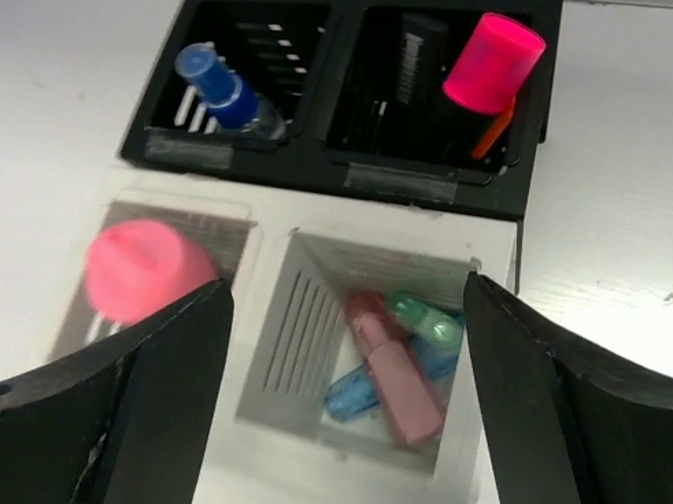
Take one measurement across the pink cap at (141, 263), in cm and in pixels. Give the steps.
Actual size ≈ 4.2 cm
Edge pixels: (87, 295), (187, 238)
Size in pixels = √((187 - 87)² + (295 - 238)²) = 115 px
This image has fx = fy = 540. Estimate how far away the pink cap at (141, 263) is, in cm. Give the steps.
Distance = focal length · actual size / size in pixels = 540 · 4.2 / 115 = 19.7 cm
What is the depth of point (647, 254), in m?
0.305
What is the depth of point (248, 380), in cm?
20.1
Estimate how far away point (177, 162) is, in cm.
24.4
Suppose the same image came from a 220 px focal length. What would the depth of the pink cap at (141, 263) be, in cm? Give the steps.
Distance = focal length · actual size / size in pixels = 220 · 4.2 / 115 = 8.0 cm
